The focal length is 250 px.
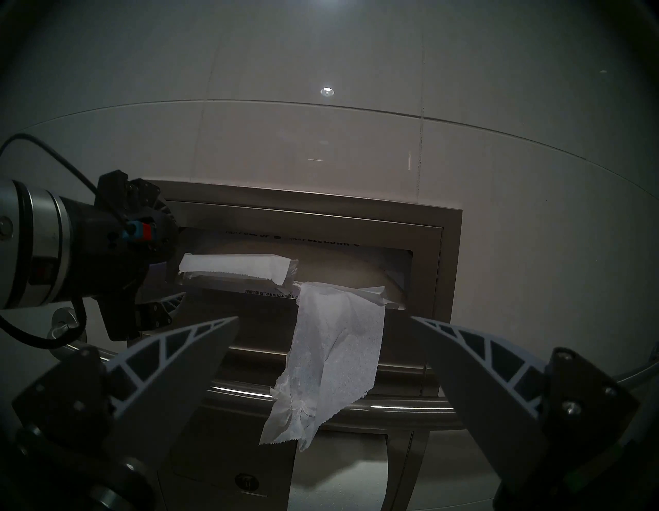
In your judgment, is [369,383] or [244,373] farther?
[244,373]

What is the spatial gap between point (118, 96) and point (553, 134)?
2.230ft

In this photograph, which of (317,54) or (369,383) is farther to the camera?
(317,54)

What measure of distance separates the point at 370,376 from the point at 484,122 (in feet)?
1.172

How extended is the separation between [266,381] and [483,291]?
1.043ft

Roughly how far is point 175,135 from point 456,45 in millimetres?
430

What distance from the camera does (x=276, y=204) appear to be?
31.2 cm

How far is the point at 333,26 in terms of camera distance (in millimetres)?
317

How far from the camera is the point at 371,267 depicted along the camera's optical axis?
13.71 inches

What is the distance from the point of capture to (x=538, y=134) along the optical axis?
311 mm

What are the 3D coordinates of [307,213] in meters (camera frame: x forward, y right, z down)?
(0.311, -0.022, -0.050)

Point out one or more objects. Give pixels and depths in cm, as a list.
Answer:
- toilet seat cover [334,360]: 24.5 cm

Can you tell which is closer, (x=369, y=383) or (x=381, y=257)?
(x=369, y=383)

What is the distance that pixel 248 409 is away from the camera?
255mm

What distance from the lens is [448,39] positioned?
1.028 feet

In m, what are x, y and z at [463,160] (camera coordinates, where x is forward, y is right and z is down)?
(0.314, 0.183, -0.124)

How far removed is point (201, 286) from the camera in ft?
1.042

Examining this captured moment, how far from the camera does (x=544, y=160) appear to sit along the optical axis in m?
0.311
